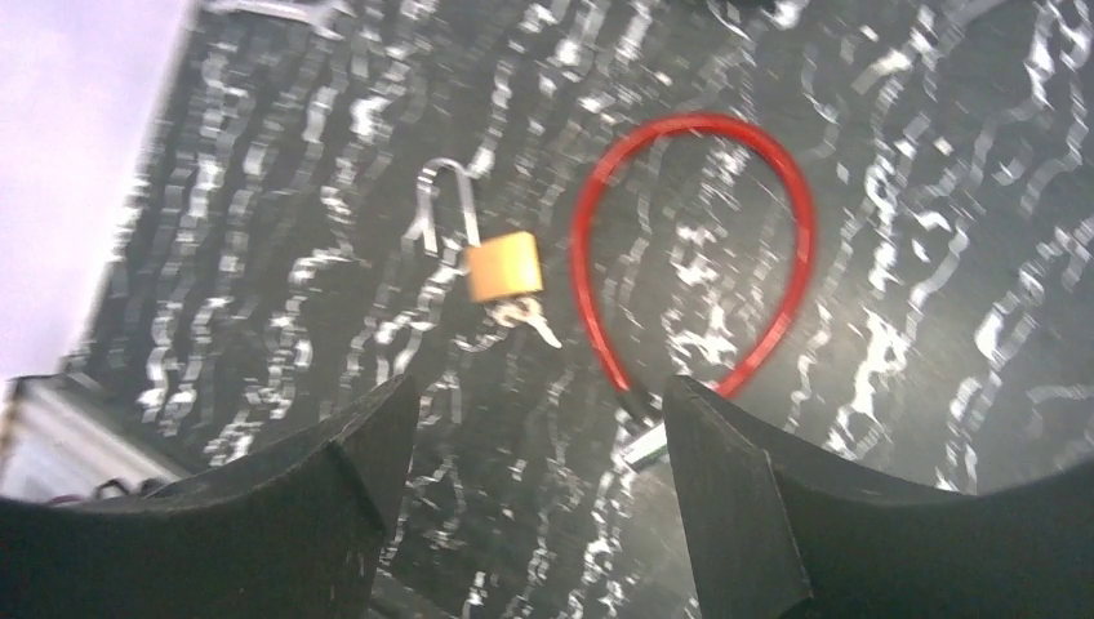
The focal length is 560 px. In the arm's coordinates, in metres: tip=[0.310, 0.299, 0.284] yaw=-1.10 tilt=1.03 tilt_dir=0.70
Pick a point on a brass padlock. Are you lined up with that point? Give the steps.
Brass padlock: at (503, 258)
Where the gripper would land if lowered vertically: (662, 378)
Offset right in the image: about -0.113 m
Offset up in the image: about 0.092 m
Image right, in the arm's axes = (cos(yaw), sin(yaw)) = (cos(-1.10), sin(-1.10)) = (0.454, -0.891)
Image up, in the arm's axes = (-sin(yaw), cos(yaw)) = (0.891, 0.454)
Move = offset right * image right + offset up * image up = -0.113 * (0.454, -0.891) + 0.092 * (0.891, 0.454) = (0.031, 0.142) m
Goal = tip + move = (0.310, 0.299) + (0.031, 0.142) = (0.341, 0.441) m
Length of the move = sqrt(0.031^2 + 0.142^2) = 0.145 m
Lined up (within 0.02 m)? 0.145 >= 0.02, so no
